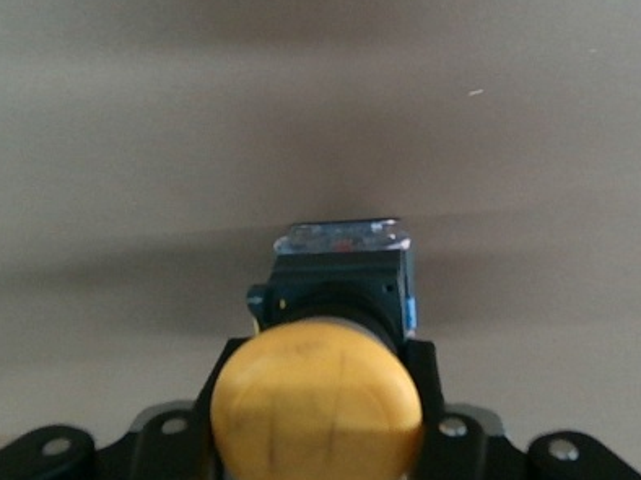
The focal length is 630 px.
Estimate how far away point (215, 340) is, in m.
0.196
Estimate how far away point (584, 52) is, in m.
0.172
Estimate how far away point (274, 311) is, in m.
0.153
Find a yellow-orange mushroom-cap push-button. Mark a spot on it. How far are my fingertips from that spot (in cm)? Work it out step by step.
Where the fingertips would meet: at (333, 379), depth ~ 16.4 cm
Yellow-orange mushroom-cap push-button: at (314, 404), depth ~ 11.5 cm
Ahead = object depth - fingertip depth = 11.5 - 16.4 = -4.9 cm
Right of the fingertips ~ 0.0 cm
Down from the fingertips ~ -1.3 cm
Total distance = sqrt(ahead**2 + right**2 + down**2) = sqrt((-4.9)**2 + 0.0**2 + (-1.3)**2) = 5.1 cm
